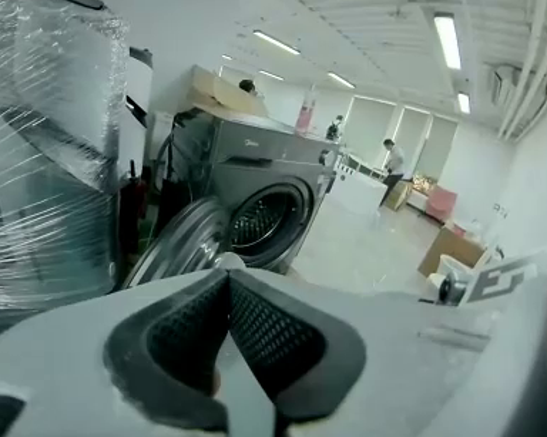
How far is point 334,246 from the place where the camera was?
2605 mm

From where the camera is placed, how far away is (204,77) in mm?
1285

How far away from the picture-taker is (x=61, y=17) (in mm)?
155

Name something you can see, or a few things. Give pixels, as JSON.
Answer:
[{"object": "door", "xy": [175, 239]}]

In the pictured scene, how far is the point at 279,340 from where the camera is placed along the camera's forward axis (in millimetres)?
87

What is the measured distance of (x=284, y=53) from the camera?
420.4 centimetres

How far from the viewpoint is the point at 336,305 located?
87mm

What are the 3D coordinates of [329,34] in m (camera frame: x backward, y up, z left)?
(-2.961, 3.133, -1.173)

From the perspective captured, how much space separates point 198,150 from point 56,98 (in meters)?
0.43

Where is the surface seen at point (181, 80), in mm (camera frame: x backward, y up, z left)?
(-1443, 1151, 750)

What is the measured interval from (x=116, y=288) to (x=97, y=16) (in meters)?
0.80

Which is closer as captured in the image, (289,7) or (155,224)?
(155,224)

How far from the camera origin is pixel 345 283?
205.3 cm

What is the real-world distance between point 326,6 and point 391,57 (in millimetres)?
1753

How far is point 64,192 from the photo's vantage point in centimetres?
33.8

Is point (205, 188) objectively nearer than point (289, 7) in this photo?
Yes

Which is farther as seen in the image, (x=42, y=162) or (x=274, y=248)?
(x=274, y=248)

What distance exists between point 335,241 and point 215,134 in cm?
246.2
